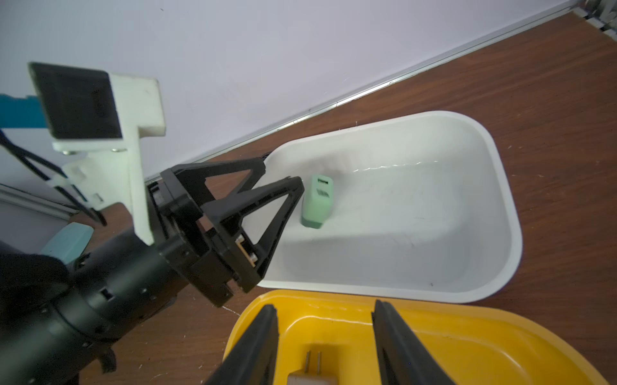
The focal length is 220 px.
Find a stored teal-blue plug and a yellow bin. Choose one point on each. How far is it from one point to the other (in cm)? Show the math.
Stored teal-blue plug: pixel (318, 201), depth ≈ 23.9 cm
Yellow bin: pixel (487, 345), depth ≈ 16.6 cm
Difference in the image plane ≈ 16.4 cm
Depth difference = 23.9 - 16.6 = 7.3 cm
Total distance = √(difference in the image plane² + depth difference²) = √(16.4² + 7.3²) = 18.0 cm
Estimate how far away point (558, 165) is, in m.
0.213
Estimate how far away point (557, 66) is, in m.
0.275
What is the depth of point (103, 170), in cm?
12.0
